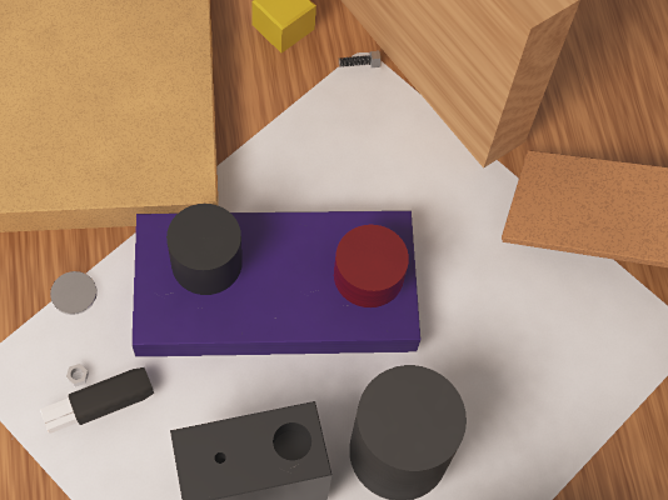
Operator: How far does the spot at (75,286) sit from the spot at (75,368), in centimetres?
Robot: Approximately 5 cm.
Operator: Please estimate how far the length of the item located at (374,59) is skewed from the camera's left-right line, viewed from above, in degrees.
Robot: Approximately 8 degrees.
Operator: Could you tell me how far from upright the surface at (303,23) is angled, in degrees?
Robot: Approximately 1 degree.
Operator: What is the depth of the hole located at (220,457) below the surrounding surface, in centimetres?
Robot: Approximately 1 cm.
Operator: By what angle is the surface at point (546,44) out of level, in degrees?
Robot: Approximately 90 degrees.
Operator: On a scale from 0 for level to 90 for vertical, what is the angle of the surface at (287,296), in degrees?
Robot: Approximately 0 degrees.
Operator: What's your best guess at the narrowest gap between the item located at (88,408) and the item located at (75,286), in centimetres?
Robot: Approximately 4 cm.
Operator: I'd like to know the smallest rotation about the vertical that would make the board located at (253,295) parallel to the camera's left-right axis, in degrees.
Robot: Approximately 2 degrees.
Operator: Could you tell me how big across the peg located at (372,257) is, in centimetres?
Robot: Approximately 4 cm.
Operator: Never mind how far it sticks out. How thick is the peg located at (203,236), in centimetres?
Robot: Approximately 4 cm.
